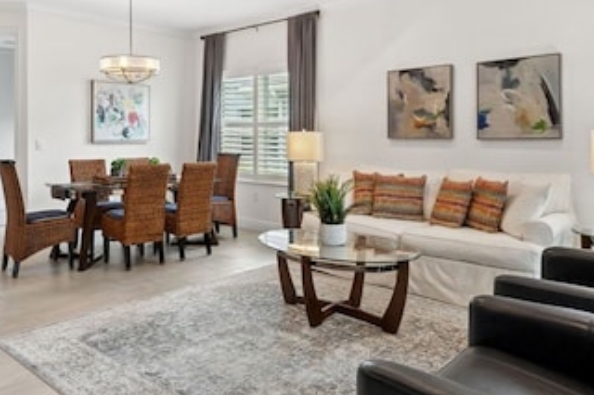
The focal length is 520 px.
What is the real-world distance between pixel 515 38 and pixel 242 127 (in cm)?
378

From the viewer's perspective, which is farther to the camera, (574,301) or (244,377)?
(244,377)

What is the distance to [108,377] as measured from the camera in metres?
2.82

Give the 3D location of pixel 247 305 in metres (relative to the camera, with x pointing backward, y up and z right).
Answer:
(-3.91, -0.77, -0.36)

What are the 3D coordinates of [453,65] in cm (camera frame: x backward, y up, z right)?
(-488, 129, 153)

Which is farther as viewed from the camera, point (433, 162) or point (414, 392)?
point (433, 162)

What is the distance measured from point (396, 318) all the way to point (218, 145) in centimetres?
454

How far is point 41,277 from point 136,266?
0.81 metres

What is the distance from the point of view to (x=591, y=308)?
6.86ft

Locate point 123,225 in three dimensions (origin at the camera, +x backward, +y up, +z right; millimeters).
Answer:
(-4837, -233, -1594)

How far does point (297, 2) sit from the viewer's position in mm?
5778

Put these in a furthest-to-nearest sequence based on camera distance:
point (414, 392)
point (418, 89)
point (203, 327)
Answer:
point (418, 89) → point (203, 327) → point (414, 392)

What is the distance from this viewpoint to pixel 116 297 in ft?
13.6

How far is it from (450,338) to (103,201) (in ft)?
13.0

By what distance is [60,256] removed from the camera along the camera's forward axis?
538 cm

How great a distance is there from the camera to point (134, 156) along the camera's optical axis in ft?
23.9

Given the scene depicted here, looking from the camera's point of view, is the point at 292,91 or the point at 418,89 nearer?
the point at 418,89

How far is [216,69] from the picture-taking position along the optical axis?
281 inches

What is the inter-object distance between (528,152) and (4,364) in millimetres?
4154

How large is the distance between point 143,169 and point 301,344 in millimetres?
2348

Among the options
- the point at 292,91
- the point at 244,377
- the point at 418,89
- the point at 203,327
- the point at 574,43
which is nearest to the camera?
the point at 244,377

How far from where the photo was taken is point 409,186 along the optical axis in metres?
4.79

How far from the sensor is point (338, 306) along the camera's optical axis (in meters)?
3.63
